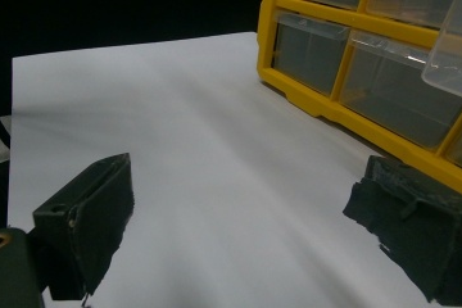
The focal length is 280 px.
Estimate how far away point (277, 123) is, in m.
0.332
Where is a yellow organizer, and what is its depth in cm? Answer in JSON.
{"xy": [318, 35], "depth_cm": 32.0}
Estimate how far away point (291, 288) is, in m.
0.172
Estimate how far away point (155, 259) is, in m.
0.185
